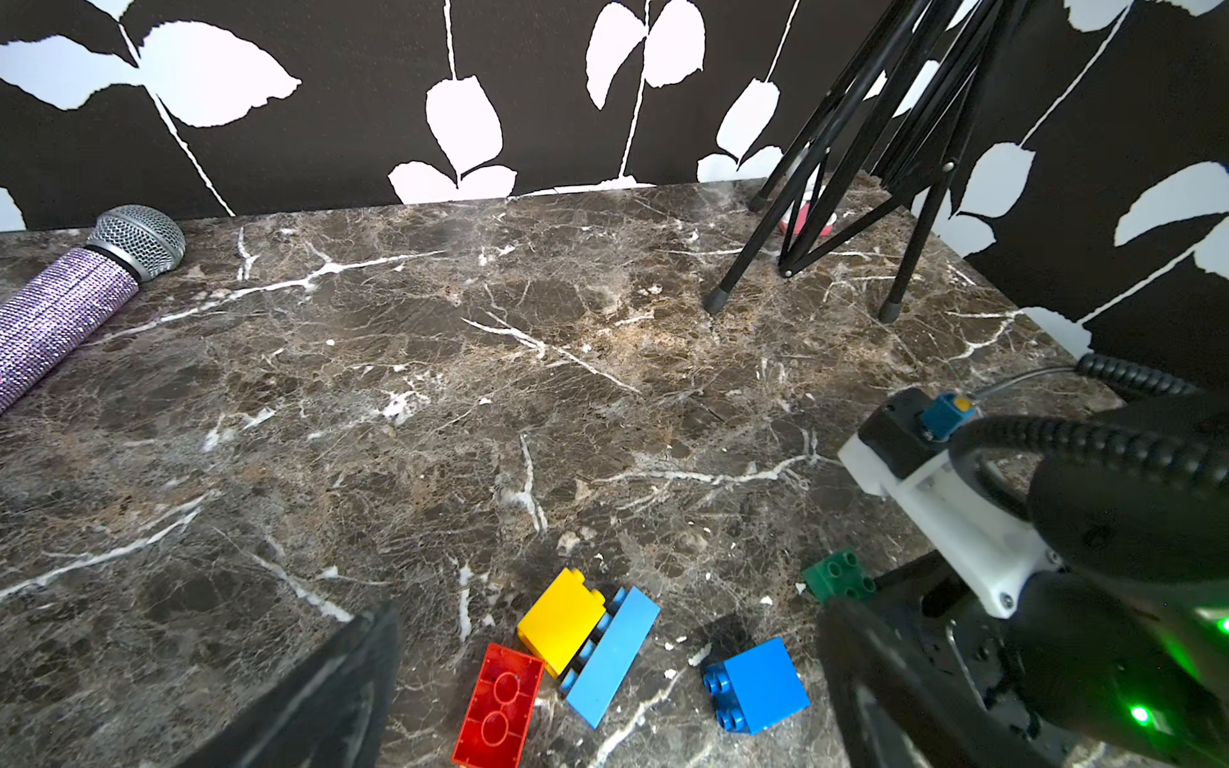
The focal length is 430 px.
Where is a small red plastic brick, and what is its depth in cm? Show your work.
Pixel: (509, 678)
Edge pixels: (470, 702), (530, 721)
Apparent size = √((530 − 470)² + (721 − 702)²) = 63 px
True size ≈ 3.2 cm
Depth = focal length × true size ÷ apparent size = 430 × 3.2 ÷ 63 = 21.8 cm
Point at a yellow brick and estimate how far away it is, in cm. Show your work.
Pixel: (565, 614)
Edge pixels: (538, 600), (585, 639)
Apparent size = √((585 − 538)² + (639 − 600)²) = 61 px
True size ≈ 3.2 cm
Depth = focal length × true size ÷ apparent size = 430 × 3.2 ÷ 61 = 22.6 cm
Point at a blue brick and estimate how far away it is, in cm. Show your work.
Pixel: (753, 683)
Edge pixels: (715, 707), (796, 672)
Apparent size = √((796 − 715)² + (707 − 672)²) = 88 px
True size ≈ 4.9 cm
Depth = focal length × true size ÷ apparent size = 430 × 4.9 ÷ 88 = 23.9 cm
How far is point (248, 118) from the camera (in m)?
0.391
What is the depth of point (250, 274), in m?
0.380
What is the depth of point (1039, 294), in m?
0.570
